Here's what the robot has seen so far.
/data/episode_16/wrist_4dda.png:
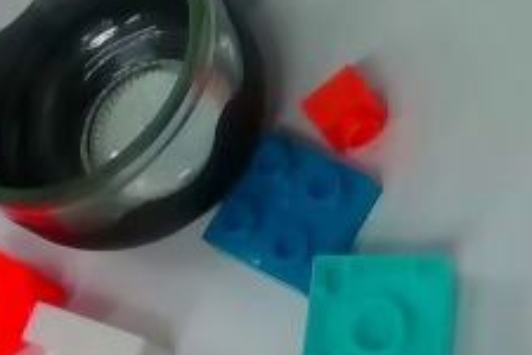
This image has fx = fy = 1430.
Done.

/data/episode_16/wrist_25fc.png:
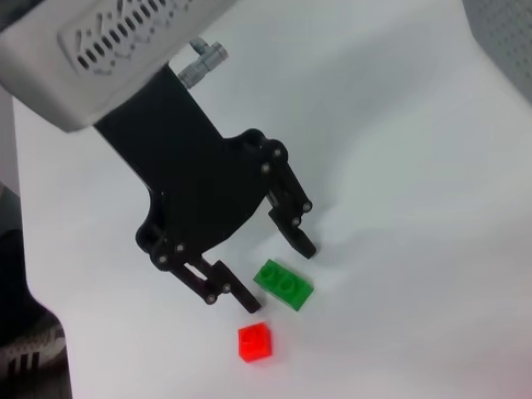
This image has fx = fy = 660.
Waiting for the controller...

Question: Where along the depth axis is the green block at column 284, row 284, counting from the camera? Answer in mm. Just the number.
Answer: 370

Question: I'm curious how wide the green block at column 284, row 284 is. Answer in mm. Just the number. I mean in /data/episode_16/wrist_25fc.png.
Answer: 18

